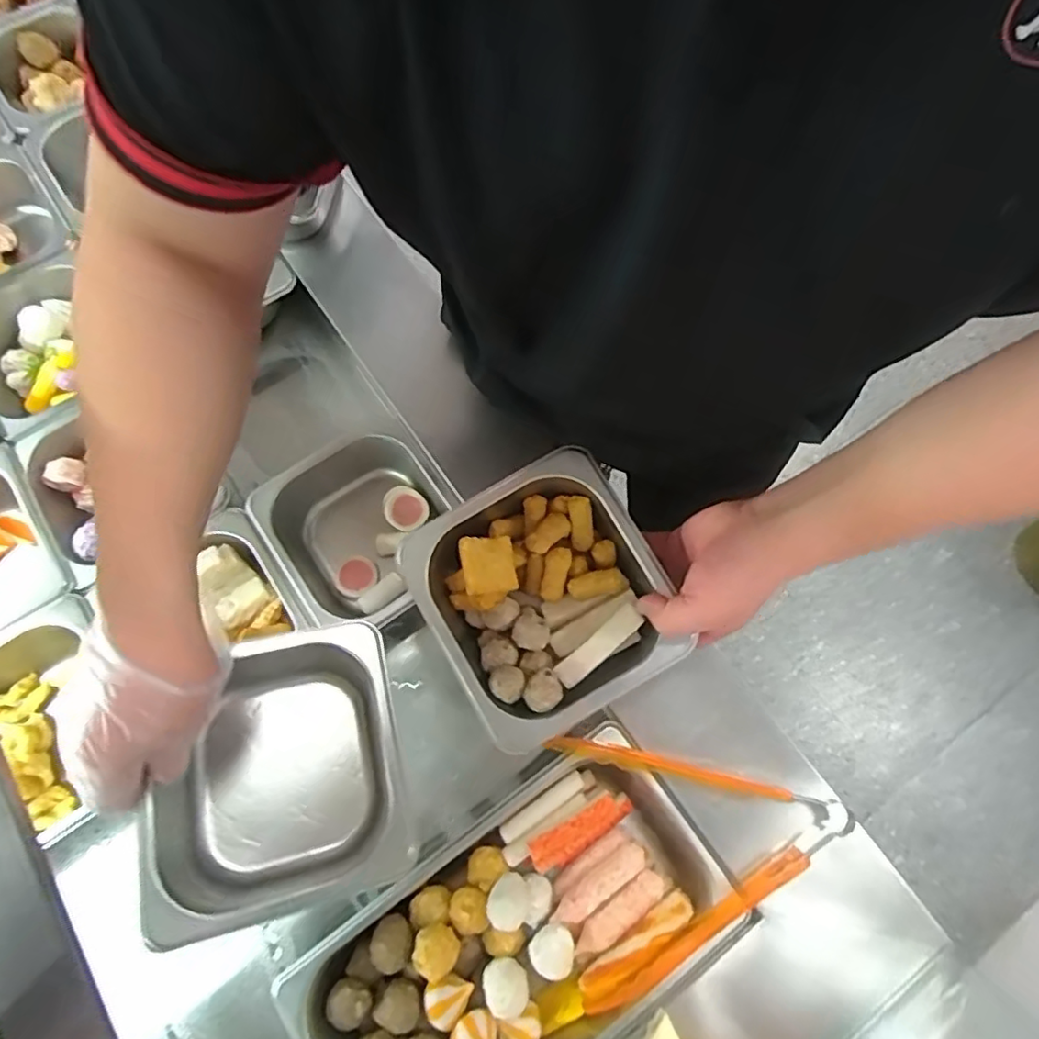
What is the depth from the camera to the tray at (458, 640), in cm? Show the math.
Edge pixels: (483, 490), (609, 705)
Actual span across the line of sight: about 18.3 cm
Span in pixels = sqrt((609 - 483)^2 + (705 - 490)^2) = 249 px
Focal length: about 600 px
Distance = focal length * actual span / span in pixels = 600 * 18.3 / 249 = 44.1 cm
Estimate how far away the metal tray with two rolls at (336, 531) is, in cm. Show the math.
Edge pixels: (312, 455), (405, 611)
Actual span across the line of sight: about 17.6 cm
Span in pixels = sqrt((405 - 312)^2 + (611 - 455)^2) = 182 px
Distance = focal length * actual span / span in pixels = 600 * 17.6 / 182 = 58.0 cm
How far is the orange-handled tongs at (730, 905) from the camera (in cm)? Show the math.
Edge pixels: (586, 1013), (850, 816)
Actual span across the line of sight: about 25.8 cm
Span in pixels = sqrt((850 - 586)^2 + (1013 - 816)^2) = 329 px
Distance = focal length * actual span / span in pixels = 600 * 25.8 / 329 = 47.1 cm
